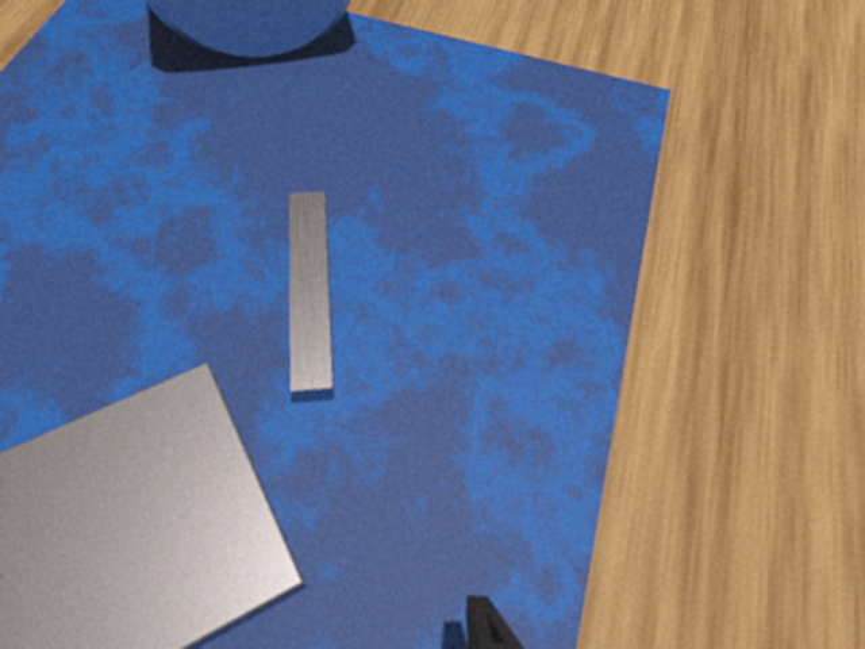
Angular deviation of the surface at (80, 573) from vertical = 90 degrees
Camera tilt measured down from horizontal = 62 degrees
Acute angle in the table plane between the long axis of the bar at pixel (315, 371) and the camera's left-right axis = 84 degrees
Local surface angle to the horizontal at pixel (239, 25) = 90 degrees
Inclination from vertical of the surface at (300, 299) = 90 degrees
